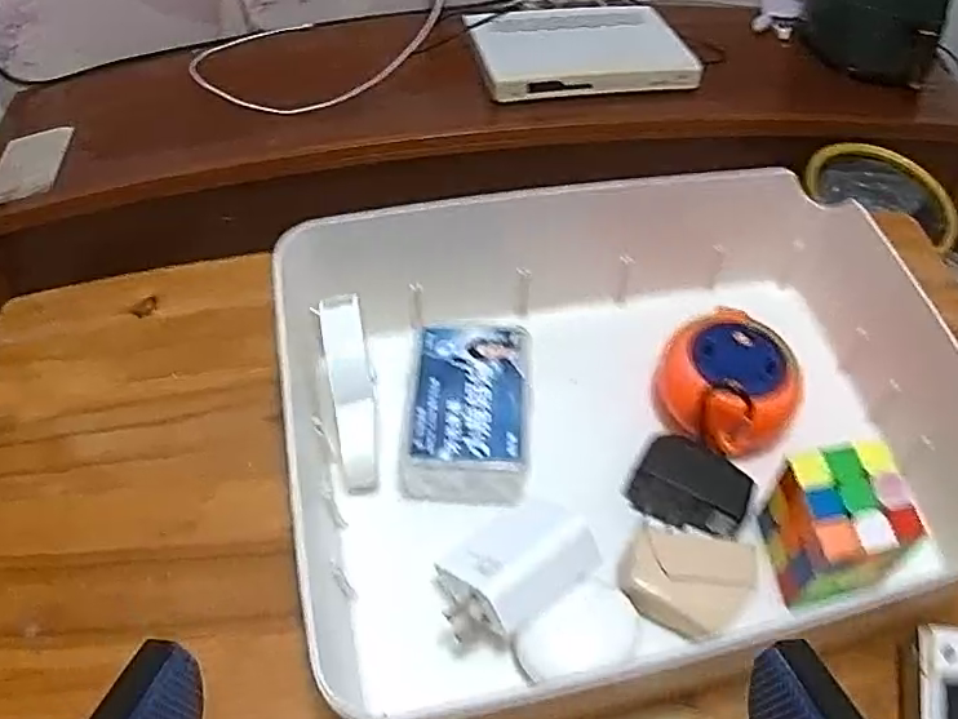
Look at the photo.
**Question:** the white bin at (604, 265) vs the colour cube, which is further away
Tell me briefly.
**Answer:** It would be the white bin.

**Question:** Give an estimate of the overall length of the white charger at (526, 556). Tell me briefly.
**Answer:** It measures roughly 68 mm.

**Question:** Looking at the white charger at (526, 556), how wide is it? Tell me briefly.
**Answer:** About 44 mm across.

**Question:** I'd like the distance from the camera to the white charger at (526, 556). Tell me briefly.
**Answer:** Close to 315 mm.

